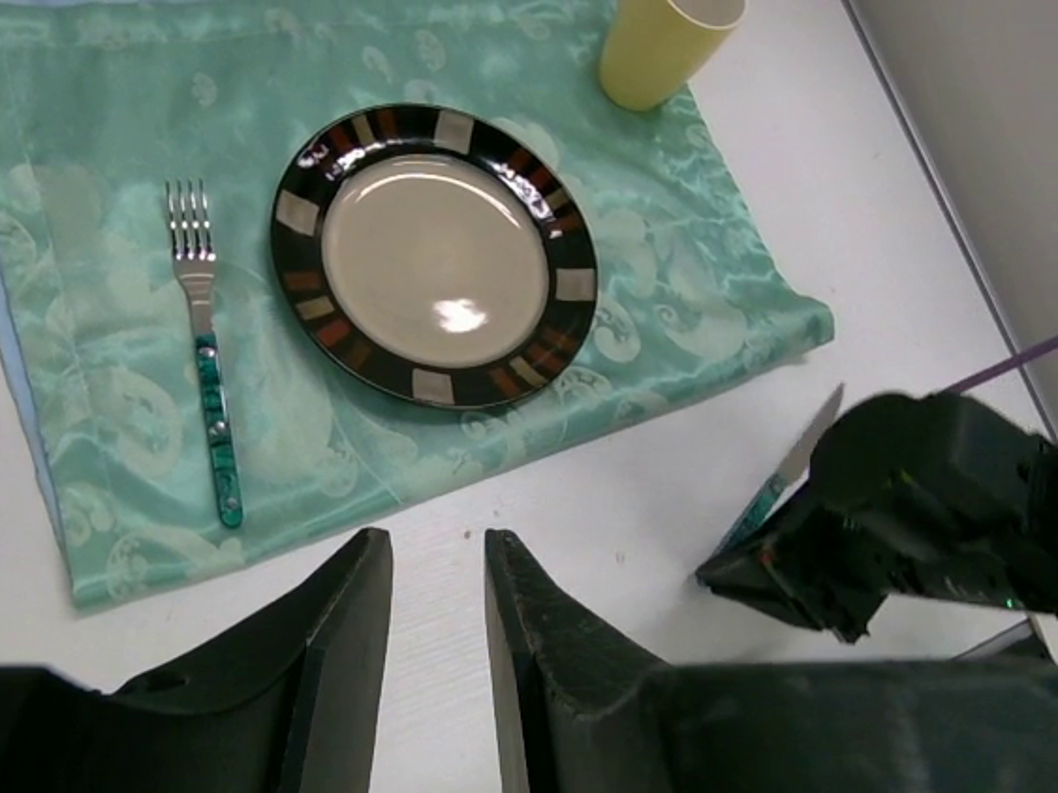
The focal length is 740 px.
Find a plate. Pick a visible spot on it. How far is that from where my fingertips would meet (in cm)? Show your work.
Where the fingertips would meet: pixel (433, 541), depth ~ 14.9 cm
Plate: pixel (433, 252), depth ~ 49.9 cm
Forward = object depth - fingertip depth = 49.9 - 14.9 = 35.0 cm
Right of the fingertips ~ -1.4 cm
Down from the fingertips ~ -15.8 cm
Total distance = sqrt(forward**2 + right**2 + down**2) = sqrt(35.0**2 + (-1.4)**2 + (-15.8)**2) = 38.4 cm
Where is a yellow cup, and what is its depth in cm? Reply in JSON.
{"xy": [658, 42], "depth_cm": 52.9}
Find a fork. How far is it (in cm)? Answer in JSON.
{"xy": [190, 239], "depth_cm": 45.1}
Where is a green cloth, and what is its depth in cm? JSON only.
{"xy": [91, 102], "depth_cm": 45.5}
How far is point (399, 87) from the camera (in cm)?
52.2
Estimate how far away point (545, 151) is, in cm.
55.2
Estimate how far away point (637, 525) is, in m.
0.504
